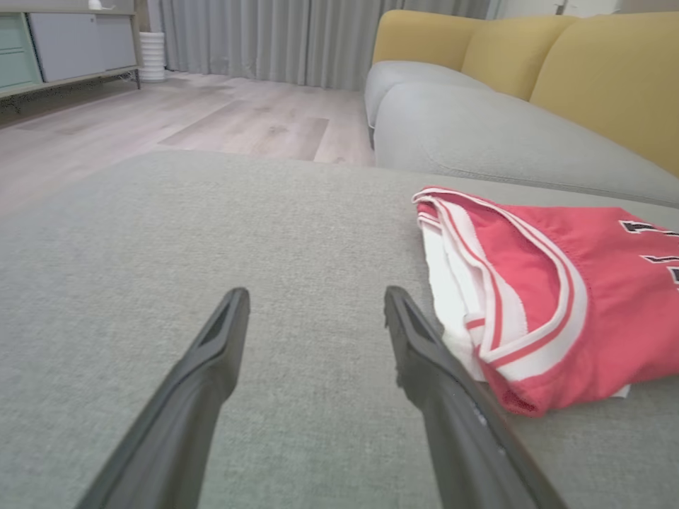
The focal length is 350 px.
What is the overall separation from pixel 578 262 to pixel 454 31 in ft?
8.928

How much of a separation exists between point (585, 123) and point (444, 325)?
4.076 ft

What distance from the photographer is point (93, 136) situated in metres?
1.499

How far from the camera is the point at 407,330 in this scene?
89 mm

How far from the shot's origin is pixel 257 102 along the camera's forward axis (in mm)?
2488

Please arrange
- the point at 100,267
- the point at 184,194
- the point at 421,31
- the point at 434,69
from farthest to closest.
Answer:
1. the point at 421,31
2. the point at 434,69
3. the point at 184,194
4. the point at 100,267

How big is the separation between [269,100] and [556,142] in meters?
2.281

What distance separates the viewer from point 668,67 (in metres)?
0.846

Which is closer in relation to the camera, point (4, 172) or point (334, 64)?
point (4, 172)

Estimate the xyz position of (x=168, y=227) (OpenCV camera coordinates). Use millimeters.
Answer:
(-135, -22, 267)

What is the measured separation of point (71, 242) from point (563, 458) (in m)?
0.330

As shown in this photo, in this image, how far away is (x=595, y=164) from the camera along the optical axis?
65.5 cm

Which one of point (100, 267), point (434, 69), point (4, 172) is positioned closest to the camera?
point (100, 267)

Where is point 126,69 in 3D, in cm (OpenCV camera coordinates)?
(-146.4, -127.7, 229.7)

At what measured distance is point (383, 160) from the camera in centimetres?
108.3

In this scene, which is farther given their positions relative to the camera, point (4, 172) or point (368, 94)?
point (368, 94)

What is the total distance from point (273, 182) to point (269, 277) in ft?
0.533

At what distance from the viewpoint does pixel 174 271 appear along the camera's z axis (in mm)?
223

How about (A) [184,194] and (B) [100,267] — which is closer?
(B) [100,267]

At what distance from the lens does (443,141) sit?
0.714 meters

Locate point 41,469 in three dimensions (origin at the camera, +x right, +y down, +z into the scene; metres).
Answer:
(-0.122, 0.088, 0.124)

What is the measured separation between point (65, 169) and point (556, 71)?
1.841m

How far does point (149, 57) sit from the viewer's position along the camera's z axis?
8.678 feet
